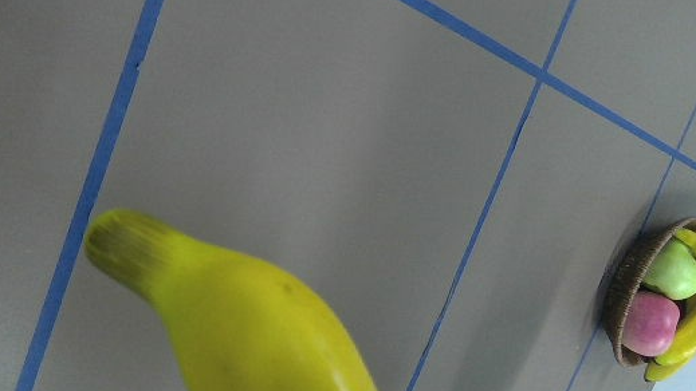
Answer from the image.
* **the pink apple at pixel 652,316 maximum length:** 8.4 centimetres
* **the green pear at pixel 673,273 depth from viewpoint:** 79.6 centimetres
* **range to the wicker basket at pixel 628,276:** 80.4 centimetres
